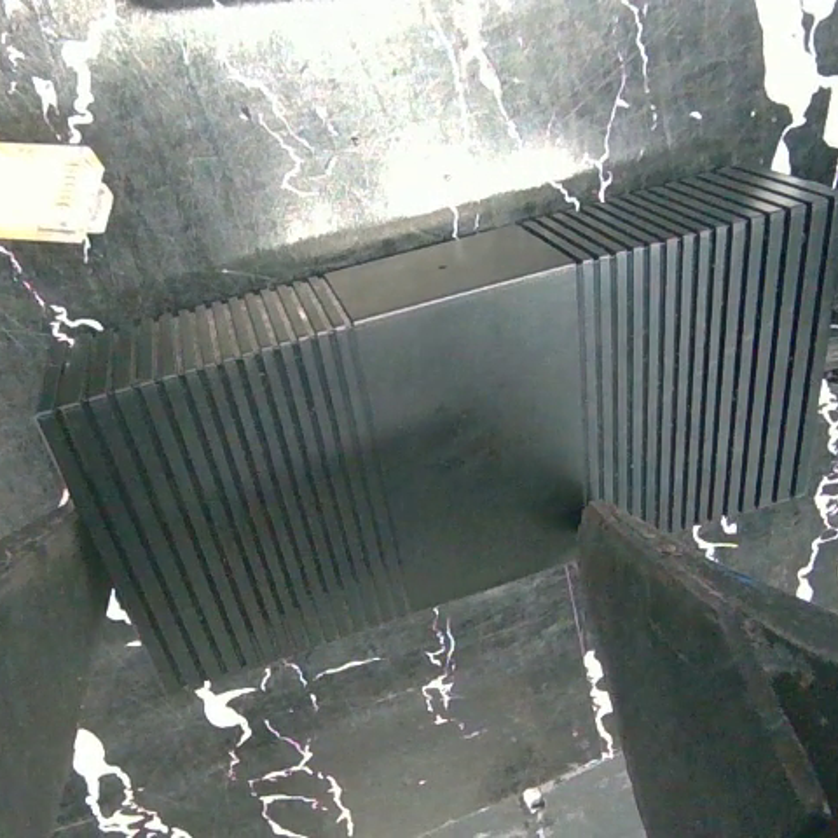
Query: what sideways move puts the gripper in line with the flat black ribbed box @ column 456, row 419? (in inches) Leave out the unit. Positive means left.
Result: -0.7
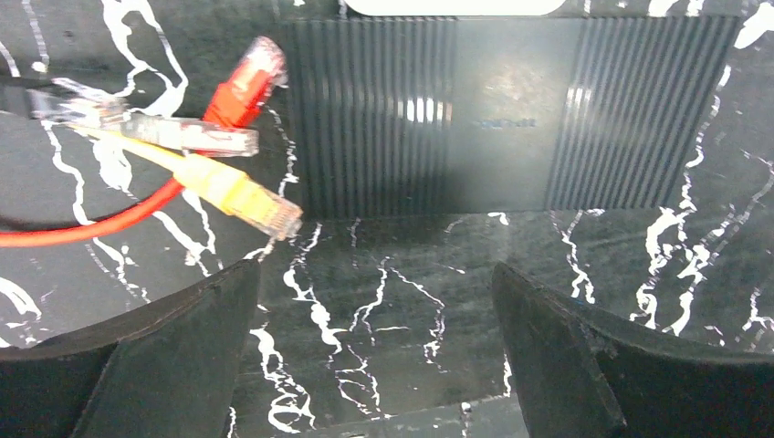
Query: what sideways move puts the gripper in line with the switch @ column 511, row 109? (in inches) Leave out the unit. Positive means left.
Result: -2.1
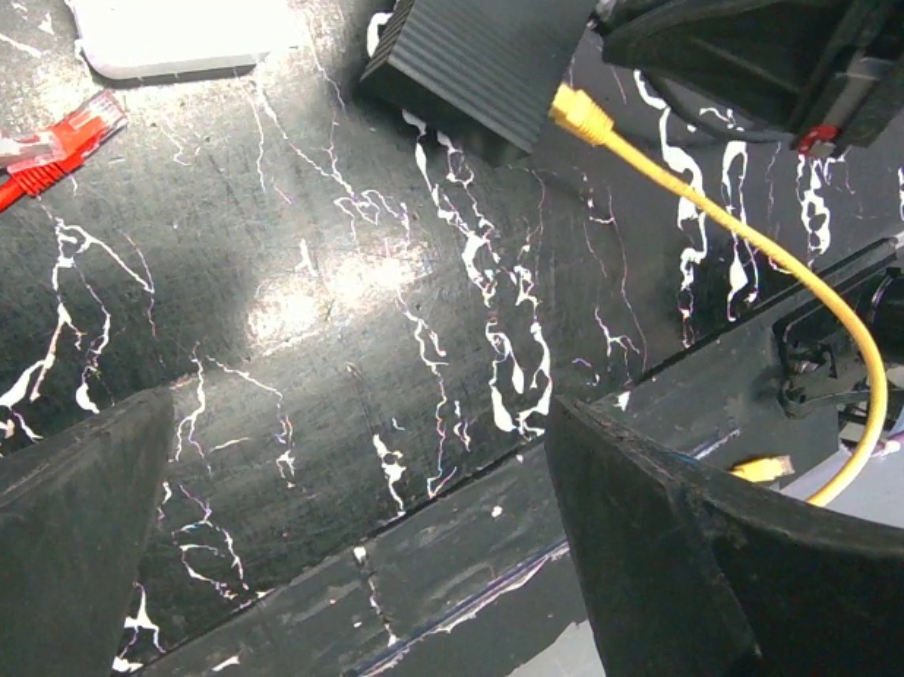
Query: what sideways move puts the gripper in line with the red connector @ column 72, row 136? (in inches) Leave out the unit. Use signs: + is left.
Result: 3.8
